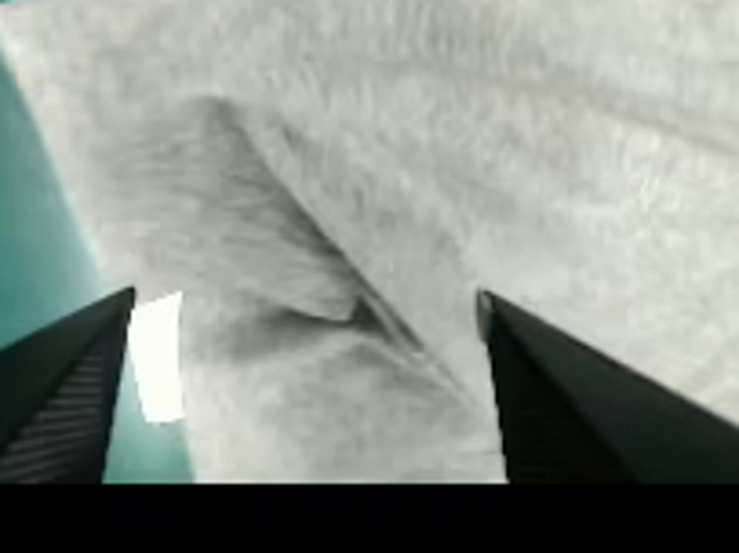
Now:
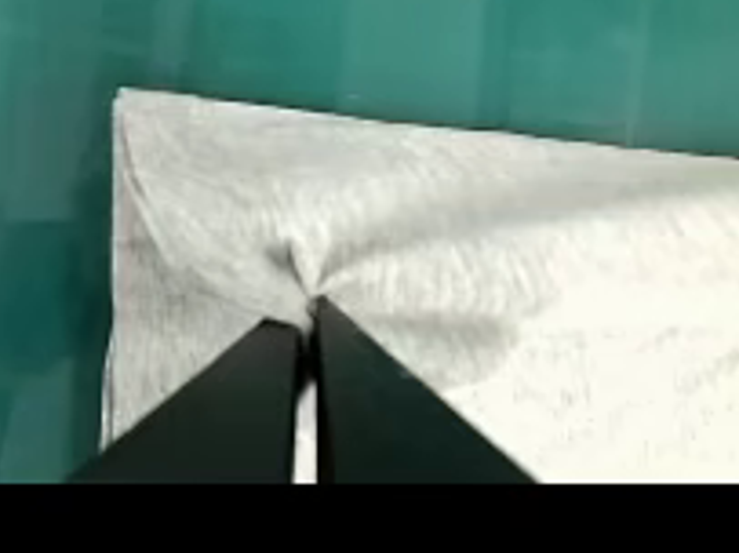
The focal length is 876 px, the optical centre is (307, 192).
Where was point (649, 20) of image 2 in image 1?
out of view
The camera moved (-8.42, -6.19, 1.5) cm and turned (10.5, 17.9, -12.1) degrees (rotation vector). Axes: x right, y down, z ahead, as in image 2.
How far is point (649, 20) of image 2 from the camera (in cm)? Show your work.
Match in image 1: out of view, so can't triangulate
Estimated depth: about 18.1 cm
